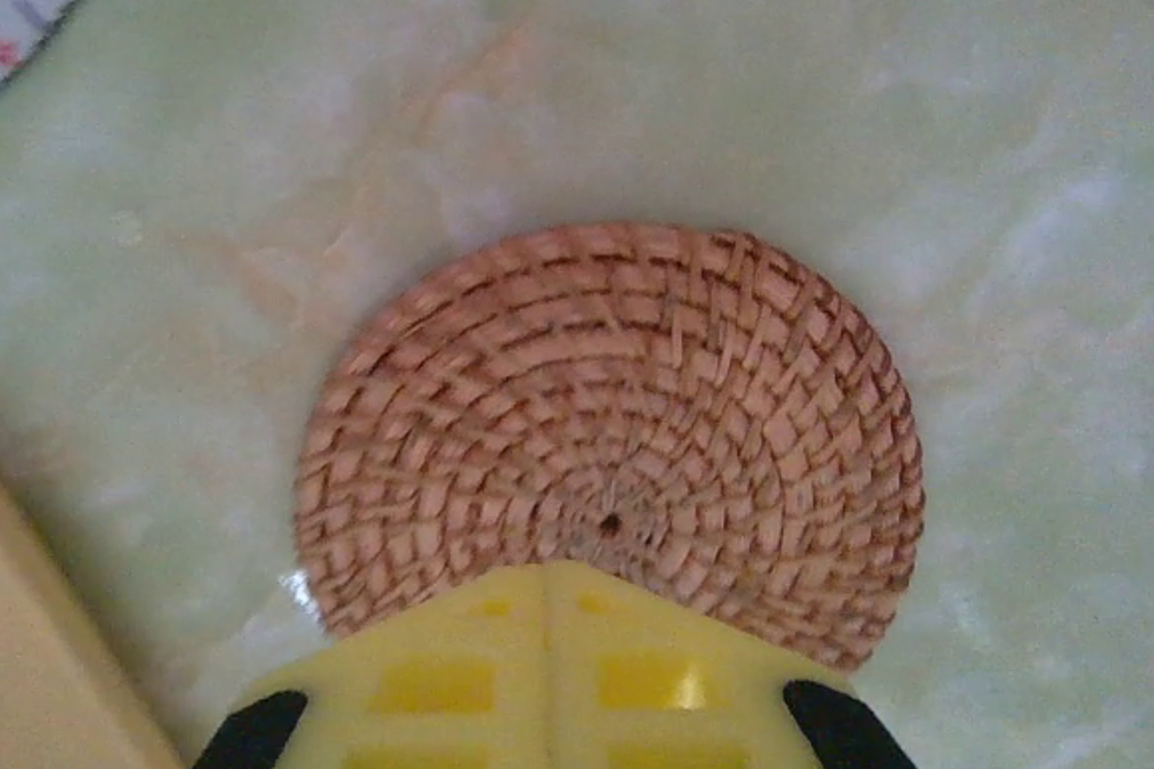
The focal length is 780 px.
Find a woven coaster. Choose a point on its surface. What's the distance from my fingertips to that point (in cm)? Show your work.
Where the fingertips would meet: pixel (544, 602), depth ≈ 9.3 cm
Woven coaster: pixel (664, 407), depth ≈ 12.7 cm
Forward = object depth - fingertip depth = 12.7 - 9.3 = 3.4 cm
Right of the fingertips ≈ 2.0 cm
Down from the fingertips ≈ -1.9 cm
Distance = √(forward² + right² + down²) = √(3.4² + 2.0² + (-1.9)²) = 4.4 cm
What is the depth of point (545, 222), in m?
0.121
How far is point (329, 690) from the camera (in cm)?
6.4
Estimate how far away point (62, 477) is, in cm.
13.3
